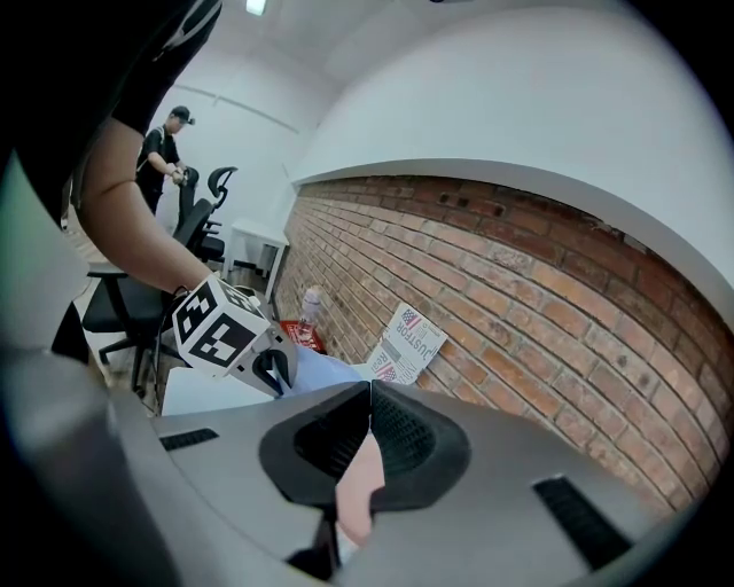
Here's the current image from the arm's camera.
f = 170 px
### Which is further into the scene, the surface at (385, 353) or the surface at (287, 220)?
The surface at (287, 220)

### Distance, the surface at (513, 179) to the surface at (287, 220)?
113.4in

### I'm trying to tell which is farther from the camera, the surface at (227, 263) or the surface at (263, 161).
The surface at (263, 161)

### Report the depth value at the surface at (450, 278).
21.3in

### How far back from the lens is the surface at (447, 328)?
20.2in

### What distance is the surface at (513, 179) from the camera at?
13.8in

### Please determine how far apart the surface at (447, 328) and the surface at (385, 353) are.
9.4in

### I'm wondering how far the surface at (263, 161) is from the surface at (450, 278).
122.1in

